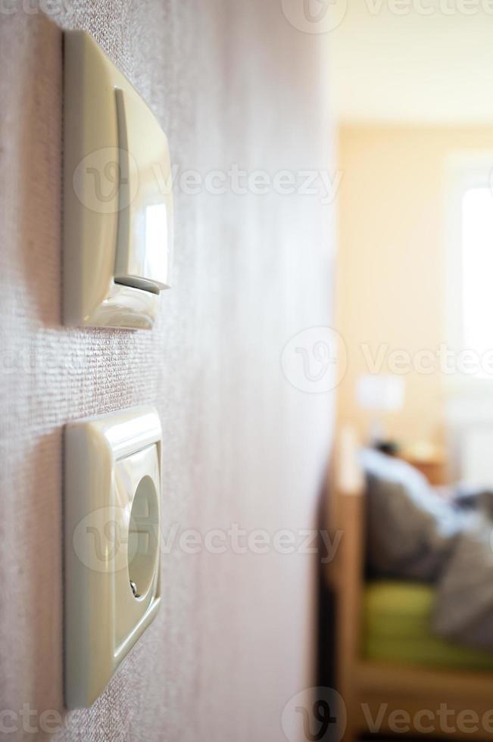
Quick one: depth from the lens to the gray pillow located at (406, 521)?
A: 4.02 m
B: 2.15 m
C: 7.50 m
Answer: A
